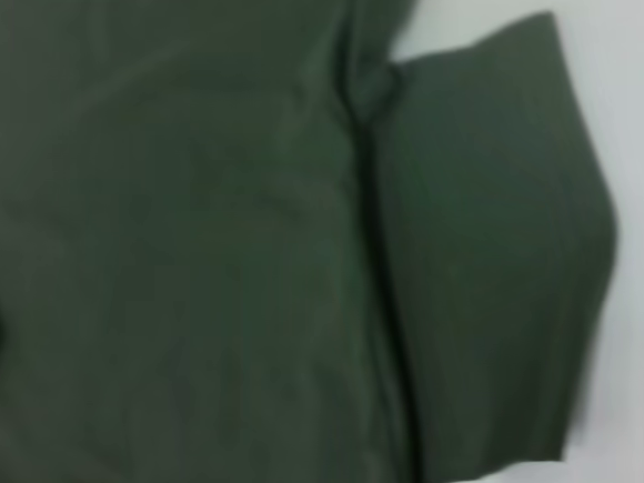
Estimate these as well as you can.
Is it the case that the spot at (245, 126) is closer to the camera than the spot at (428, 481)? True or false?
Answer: false
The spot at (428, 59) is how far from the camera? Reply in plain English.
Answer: The camera is 311 mm from the spot at (428, 59).
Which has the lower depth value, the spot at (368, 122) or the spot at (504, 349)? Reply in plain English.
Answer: Looks like the spot at (504, 349).
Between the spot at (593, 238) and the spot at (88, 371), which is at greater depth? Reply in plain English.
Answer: The spot at (88, 371) is further.
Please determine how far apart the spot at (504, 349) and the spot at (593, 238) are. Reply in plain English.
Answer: Straight line: 56 mm.
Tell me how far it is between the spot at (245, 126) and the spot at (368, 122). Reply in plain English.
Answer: Looks like 78 mm.
